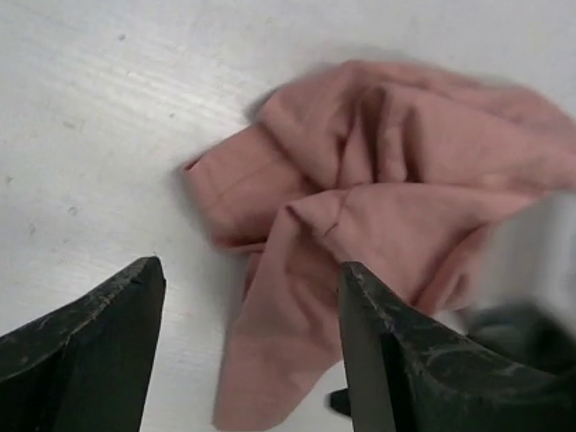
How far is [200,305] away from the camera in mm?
321

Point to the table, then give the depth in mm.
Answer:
[42,80], 266 mm

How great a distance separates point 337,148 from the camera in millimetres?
316

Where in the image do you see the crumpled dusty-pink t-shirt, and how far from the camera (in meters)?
(390, 179), 0.314 meters

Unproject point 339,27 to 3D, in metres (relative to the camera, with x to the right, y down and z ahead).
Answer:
(0.030, -0.113, 0.328)

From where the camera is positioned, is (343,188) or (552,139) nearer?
(343,188)

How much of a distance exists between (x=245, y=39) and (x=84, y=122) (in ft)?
0.33

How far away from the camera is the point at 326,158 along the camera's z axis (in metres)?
0.31

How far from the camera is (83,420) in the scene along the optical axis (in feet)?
0.29

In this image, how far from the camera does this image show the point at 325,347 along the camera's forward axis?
0.33 m

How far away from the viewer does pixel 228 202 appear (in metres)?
0.31

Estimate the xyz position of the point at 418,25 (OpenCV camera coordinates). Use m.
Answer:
(0.083, -0.121, 0.350)

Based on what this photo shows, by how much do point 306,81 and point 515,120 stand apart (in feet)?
0.49

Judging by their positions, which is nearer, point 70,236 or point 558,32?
point 70,236

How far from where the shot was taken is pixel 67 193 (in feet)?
0.92

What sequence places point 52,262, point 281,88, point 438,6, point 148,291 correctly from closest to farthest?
point 148,291 → point 52,262 → point 281,88 → point 438,6

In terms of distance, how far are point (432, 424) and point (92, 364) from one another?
5.7cm

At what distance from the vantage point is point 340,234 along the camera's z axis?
0.29m

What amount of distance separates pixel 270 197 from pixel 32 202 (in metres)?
0.13
